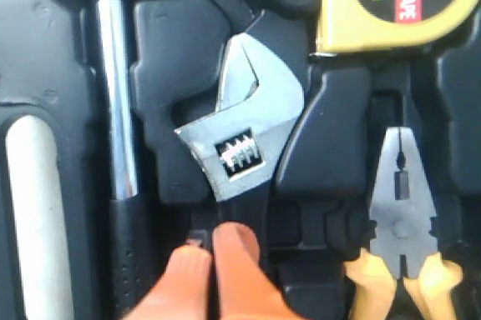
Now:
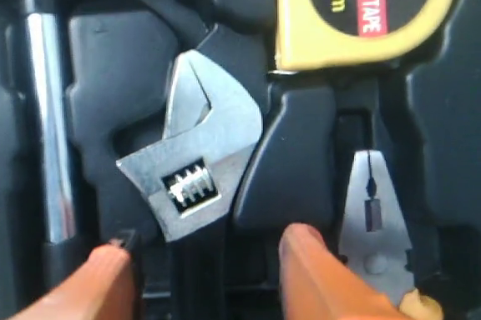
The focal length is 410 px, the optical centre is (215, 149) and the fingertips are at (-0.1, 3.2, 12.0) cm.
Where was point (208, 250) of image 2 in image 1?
[253, 210]
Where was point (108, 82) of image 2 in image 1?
[167, 60]
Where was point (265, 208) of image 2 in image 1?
[304, 176]
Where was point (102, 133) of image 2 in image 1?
[161, 105]
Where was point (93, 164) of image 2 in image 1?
[153, 132]
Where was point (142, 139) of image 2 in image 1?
[195, 111]
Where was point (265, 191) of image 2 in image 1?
[304, 160]
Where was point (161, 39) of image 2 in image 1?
[215, 23]
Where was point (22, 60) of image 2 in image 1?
[93, 39]
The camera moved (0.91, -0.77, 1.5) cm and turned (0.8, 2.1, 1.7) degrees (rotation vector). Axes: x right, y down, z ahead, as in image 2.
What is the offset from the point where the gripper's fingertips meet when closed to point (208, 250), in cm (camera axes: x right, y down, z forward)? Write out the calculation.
In image 1: (253, 210)
Lens distortion: small
Without the rotation = (253, 210) rotated by (-0.8, -2.1, -1.7) degrees = (240, 215)
Shift in y = 215 - 250 = -35 px
Pixels from centre = 215 - 149 = 66 px
Depth = (focal length * move down - pixels from centre * move ahead) / shift = (410 * (-0.77) - 66 * 1.5) / (-35) = (-315.7 - 99) / (-35) = -414.7 / (-35) = 11.8 cm
Right of the camera = (x - centre x) * depth / focal length = (208 - 215) * 11.8 / 410 = -0.2 cm
Down from the camera = (y - centre y) * depth / focal length = (250 - 149) * 11.8 / 410 = 2.9 cm
From the fingertips = (right, down, depth) - fingertips = (-0.2, 2.9, 11.8) - (-0.1, 3.2, 12.0) = (-0.1, -0.3, -0.2) cm
Would the fingertips close on that exact spot? yes
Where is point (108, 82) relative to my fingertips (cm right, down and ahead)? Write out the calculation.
In image 1: (167, 60)
Lens distortion: small
Without the rotation = (167, 60) rotated by (-0.8, -2.1, -1.7) degrees = (149, 67)
Shift in x = 149 - 108 = 41 px
Pixels from centre = 149 - 215 = -66 px
Depth = (focal length * move right - pixels from centre * move ahead) / shift = (410 * 0.91 - (-66) * 1.5) / 41 = (373.1 - (-99)) / 41 = 472.1 / 41 = 11.5 cm
Right of the camera = (x - centre x) * depth / focal length = (108 - 215) * 11.5 / 410 = -3.0 cm
Down from the camera = (y - centre y) * depth / focal length = (82 - 149) * 11.5 / 410 = -1.9 cm
From the fingertips = (right, down, depth) - fingertips = (-3.0, -1.9, 11.5) - (-0.1, 3.2, 12.0) = (-2.9, -5.1, -0.5) cm
Would the fingertips close on that exact spot? no
